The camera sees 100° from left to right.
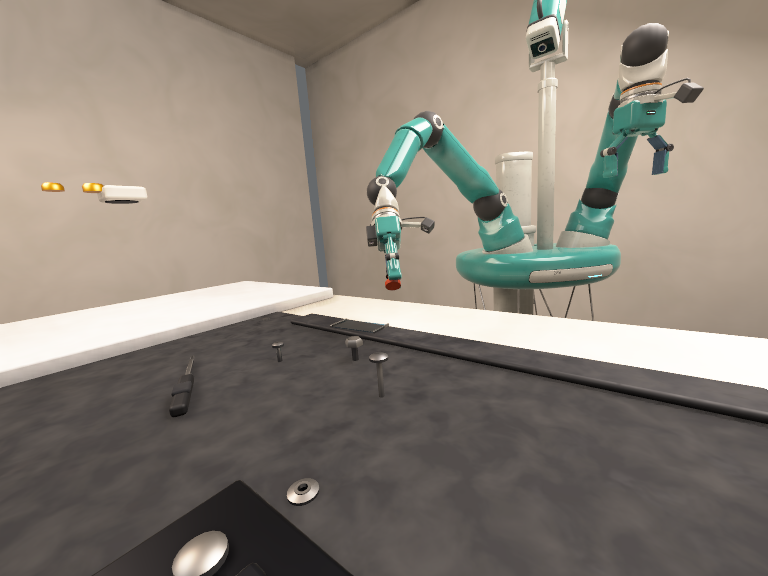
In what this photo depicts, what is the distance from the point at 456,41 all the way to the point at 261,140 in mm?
1698

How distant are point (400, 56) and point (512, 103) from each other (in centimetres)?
102.7

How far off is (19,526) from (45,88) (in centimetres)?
250.3

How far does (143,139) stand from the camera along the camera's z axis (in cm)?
213.1

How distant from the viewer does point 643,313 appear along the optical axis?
187.1cm

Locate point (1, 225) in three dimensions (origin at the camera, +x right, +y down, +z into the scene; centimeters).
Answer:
(-199.2, -32.6, 168.4)

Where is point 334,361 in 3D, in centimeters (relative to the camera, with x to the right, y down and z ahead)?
(-9.5, 14.0, 61.8)

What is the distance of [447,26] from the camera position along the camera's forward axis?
2.260 metres

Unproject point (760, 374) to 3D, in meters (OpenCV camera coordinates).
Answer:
(0.551, 0.127, 0.473)

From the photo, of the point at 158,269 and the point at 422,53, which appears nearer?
the point at 158,269

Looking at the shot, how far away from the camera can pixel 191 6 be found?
7.352 feet

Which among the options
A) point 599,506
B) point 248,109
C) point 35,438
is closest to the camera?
point 599,506

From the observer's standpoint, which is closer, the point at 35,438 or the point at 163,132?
the point at 35,438

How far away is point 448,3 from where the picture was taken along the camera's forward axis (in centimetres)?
222.7

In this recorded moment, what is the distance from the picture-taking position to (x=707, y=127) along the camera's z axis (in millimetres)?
1579

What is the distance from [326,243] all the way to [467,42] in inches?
82.80

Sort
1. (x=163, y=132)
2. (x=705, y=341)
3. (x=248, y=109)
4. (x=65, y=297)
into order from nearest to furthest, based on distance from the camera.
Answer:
(x=705, y=341) < (x=65, y=297) < (x=163, y=132) < (x=248, y=109)

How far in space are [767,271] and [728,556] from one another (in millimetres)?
2083

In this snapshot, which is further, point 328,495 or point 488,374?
point 488,374

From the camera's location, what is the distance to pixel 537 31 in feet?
3.083

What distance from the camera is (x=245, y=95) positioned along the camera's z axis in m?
2.641

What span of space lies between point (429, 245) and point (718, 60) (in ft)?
5.940

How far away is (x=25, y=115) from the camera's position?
172.7cm
